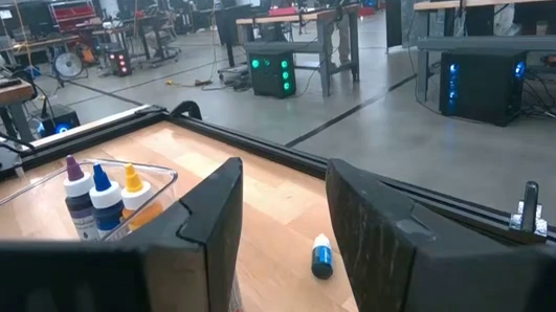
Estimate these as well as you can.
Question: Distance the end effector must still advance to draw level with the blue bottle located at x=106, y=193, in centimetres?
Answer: Approximately 17.2 centimetres.

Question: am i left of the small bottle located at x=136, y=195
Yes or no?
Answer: No.

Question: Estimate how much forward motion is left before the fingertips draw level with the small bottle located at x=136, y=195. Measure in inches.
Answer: Approximately 6.4 inches.

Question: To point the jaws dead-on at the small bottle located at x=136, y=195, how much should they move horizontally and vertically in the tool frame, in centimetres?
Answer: 11.2 centimetres to the left, 11.2 centimetres down.

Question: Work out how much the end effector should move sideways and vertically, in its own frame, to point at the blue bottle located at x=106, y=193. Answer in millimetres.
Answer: 144 millimetres to the left, 116 millimetres down.

